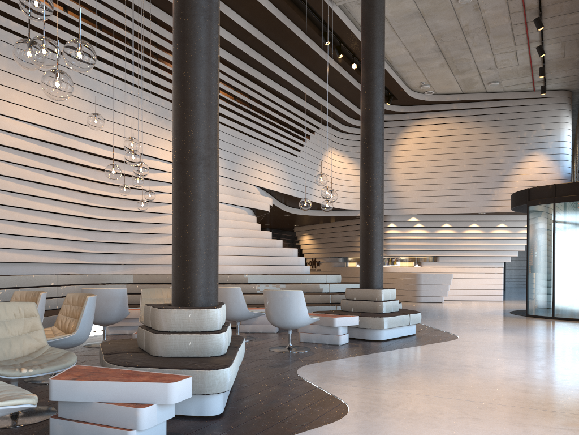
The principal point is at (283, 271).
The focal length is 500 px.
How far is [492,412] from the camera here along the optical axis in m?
3.53

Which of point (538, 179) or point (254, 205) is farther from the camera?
point (538, 179)

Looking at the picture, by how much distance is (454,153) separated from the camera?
14962 millimetres

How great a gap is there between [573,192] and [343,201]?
6.78 metres

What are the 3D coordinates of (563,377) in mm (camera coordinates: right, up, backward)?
(2639, -998, -4703)

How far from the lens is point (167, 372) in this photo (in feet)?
10.9

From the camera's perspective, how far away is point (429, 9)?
9.86m

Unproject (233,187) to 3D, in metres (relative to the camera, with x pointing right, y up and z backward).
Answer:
(-1.06, 1.77, -10.47)

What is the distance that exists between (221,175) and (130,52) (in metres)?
2.86

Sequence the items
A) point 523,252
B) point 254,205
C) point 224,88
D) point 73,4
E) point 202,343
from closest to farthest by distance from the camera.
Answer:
point 202,343 → point 73,4 → point 224,88 → point 254,205 → point 523,252

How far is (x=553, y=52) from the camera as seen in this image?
11.8 m

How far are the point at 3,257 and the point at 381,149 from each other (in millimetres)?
5595

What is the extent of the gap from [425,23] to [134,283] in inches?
312

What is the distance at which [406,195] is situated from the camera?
1535 cm

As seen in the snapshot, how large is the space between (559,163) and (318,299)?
31.2 feet

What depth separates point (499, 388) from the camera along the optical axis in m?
4.26

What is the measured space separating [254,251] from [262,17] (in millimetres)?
4424

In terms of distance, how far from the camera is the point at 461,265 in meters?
16.3

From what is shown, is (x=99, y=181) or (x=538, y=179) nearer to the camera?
(x=99, y=181)

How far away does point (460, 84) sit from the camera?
13.8 metres

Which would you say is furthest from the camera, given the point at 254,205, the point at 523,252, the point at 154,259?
the point at 523,252

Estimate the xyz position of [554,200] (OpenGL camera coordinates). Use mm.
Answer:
(5558, 1458, -10214)

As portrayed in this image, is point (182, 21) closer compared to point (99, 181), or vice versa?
point (182, 21)
